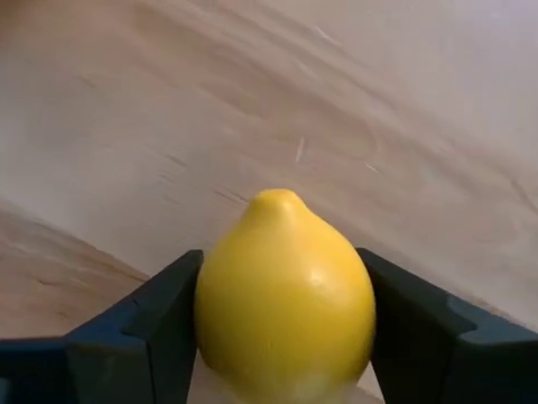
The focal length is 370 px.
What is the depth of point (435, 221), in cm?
11.4
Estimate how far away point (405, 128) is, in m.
0.112
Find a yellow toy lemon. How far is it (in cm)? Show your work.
Location: (286, 296)
Opposite edges: (214, 250), (358, 376)
Span in pixels = √((358 − 214)² + (376 − 250)²) = 191 px
Physical span ≈ 4.1 cm
Distance from the camera = focal length × physical span ÷ span in pixels = 370 × 4.1 ÷ 191 = 7.9 cm
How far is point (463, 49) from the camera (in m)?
0.110
